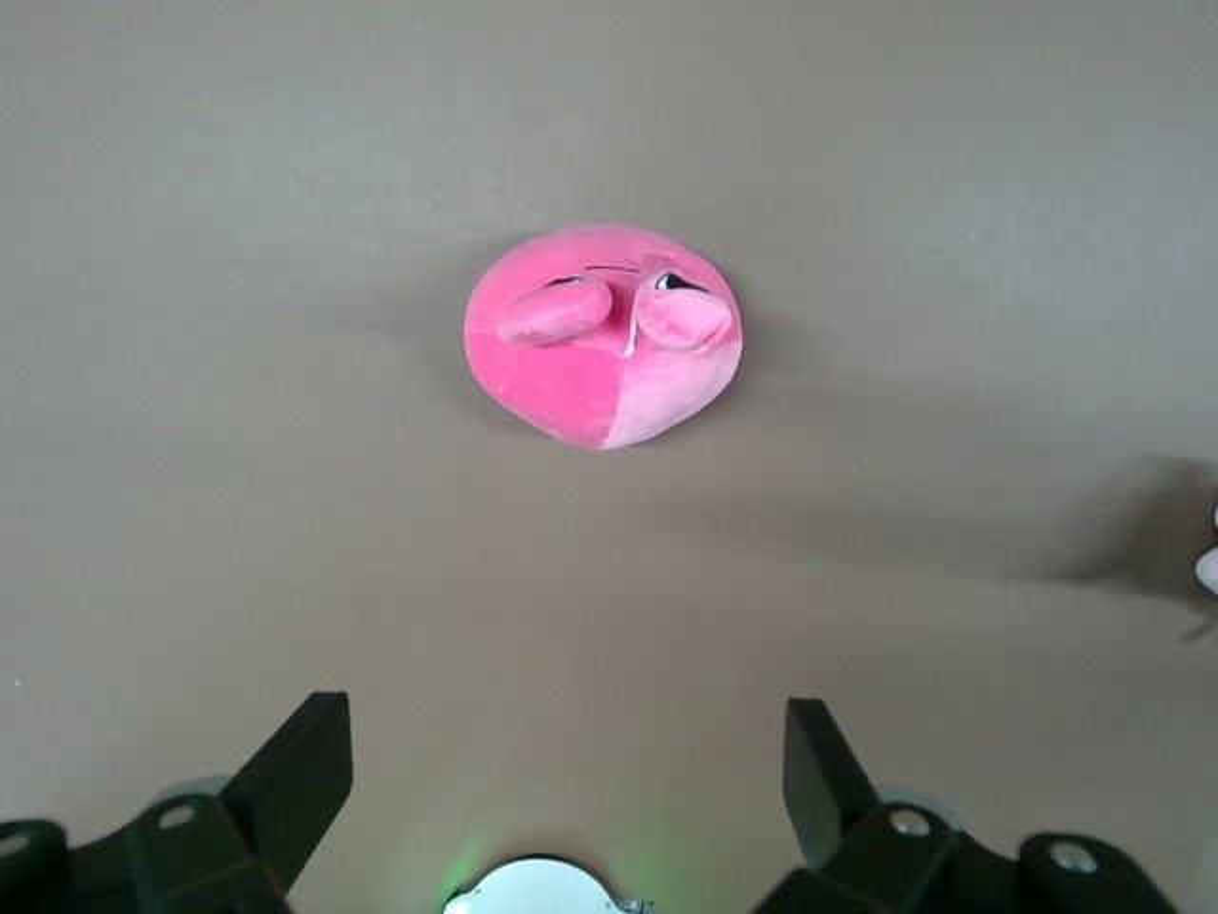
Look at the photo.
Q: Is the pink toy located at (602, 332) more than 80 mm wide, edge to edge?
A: yes
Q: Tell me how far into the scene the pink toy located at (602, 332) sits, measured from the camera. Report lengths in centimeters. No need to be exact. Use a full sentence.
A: The range from the camera to the pink toy located at (602, 332) is 42 cm.
